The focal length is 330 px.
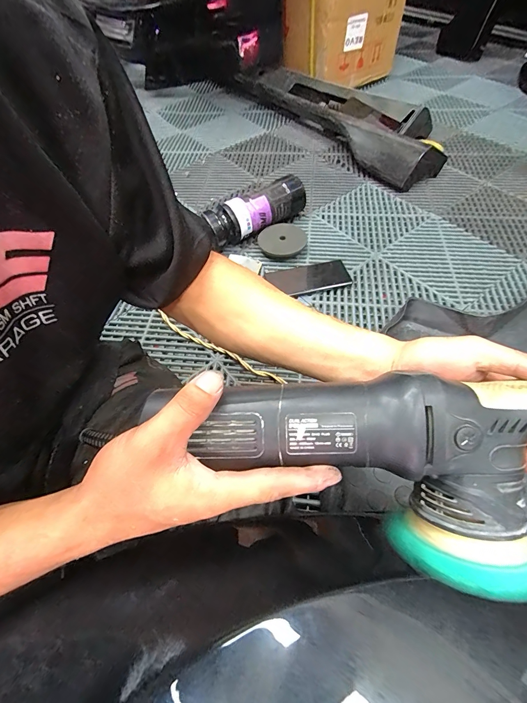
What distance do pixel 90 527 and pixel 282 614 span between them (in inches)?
5.03

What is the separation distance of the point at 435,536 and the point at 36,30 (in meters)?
0.39

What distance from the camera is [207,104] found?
1148 millimetres

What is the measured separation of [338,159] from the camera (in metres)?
0.89

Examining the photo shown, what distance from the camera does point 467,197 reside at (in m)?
0.77

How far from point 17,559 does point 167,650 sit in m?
0.10

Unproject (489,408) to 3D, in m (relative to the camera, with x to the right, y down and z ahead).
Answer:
(0.151, 0.038, 0.218)

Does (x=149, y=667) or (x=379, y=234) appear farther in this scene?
(x=379, y=234)

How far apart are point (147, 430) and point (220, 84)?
1.46 m

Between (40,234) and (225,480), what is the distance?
196mm

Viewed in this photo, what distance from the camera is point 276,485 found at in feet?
0.69

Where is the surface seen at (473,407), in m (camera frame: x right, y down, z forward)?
(0.140, 0.038, 0.217)

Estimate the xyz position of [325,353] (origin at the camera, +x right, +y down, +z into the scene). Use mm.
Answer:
(58, 2, 303)

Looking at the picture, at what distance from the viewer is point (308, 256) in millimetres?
675

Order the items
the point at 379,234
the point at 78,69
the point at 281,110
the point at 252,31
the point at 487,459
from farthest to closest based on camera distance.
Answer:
the point at 252,31 > the point at 281,110 > the point at 379,234 > the point at 487,459 > the point at 78,69

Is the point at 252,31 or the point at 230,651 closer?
the point at 230,651

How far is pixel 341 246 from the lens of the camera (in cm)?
69.8

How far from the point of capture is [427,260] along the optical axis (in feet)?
2.15

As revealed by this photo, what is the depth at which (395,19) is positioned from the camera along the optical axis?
3.551 ft

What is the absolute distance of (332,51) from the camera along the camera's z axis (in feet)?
3.35

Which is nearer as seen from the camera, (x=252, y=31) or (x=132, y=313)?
(x=132, y=313)

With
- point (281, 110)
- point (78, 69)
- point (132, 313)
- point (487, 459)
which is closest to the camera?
point (78, 69)

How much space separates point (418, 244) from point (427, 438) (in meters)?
0.59
